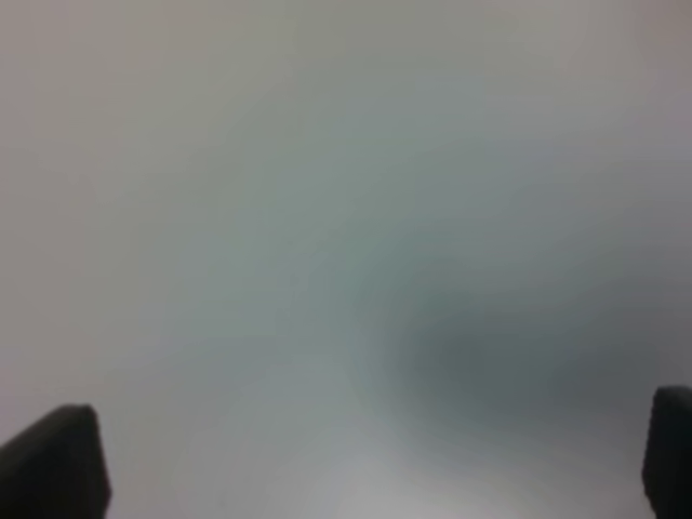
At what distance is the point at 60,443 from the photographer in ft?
0.34

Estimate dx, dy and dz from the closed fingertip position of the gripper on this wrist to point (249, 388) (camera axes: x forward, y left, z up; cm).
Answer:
(20.4, 5.2, -3.1)

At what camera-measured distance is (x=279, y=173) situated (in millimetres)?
337

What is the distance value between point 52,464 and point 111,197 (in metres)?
0.28

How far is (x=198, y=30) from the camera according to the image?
36.0cm

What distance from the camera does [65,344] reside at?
1.159ft

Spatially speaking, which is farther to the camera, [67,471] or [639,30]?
[639,30]

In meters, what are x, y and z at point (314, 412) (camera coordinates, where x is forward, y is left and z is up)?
(0.314, 0.014, -0.072)

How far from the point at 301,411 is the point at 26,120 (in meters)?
0.23

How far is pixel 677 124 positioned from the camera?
314 millimetres

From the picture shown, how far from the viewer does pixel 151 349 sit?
0.34 meters

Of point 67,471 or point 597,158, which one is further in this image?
point 597,158

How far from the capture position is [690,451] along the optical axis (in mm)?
105

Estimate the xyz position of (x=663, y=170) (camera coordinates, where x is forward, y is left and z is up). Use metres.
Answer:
(0.310, -0.150, 0.044)

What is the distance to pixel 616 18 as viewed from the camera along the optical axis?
32.3 cm

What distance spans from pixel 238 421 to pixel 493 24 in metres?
0.23

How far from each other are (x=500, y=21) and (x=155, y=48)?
0.611ft

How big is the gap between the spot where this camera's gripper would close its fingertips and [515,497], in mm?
195

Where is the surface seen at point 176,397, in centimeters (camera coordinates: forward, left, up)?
(33.5, 8.5, -6.8)

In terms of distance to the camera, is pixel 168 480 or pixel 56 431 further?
pixel 168 480

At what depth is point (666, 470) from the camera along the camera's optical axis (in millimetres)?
112

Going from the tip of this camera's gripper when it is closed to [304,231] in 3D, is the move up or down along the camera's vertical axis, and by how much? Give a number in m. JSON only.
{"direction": "up", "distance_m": 0.047}

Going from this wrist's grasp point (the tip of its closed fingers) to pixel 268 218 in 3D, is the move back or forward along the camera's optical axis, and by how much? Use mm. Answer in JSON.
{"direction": "forward", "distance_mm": 215}

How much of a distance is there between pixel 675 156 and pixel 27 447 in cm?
30.4

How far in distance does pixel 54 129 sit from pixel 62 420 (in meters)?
0.30
